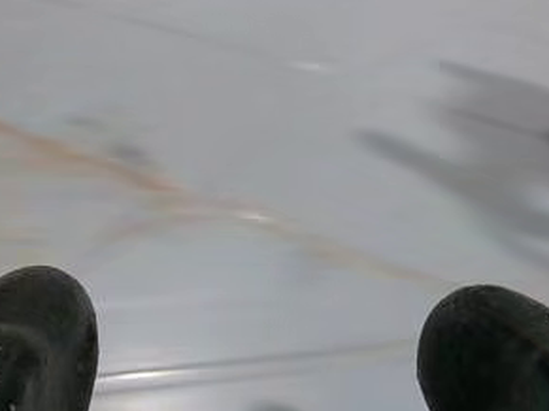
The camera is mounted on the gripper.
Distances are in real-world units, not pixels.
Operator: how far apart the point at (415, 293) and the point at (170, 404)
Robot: 7.5 cm
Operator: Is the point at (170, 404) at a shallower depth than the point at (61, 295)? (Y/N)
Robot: N
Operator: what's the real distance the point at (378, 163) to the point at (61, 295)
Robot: 17.2 cm
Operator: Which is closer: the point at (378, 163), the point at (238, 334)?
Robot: the point at (238, 334)
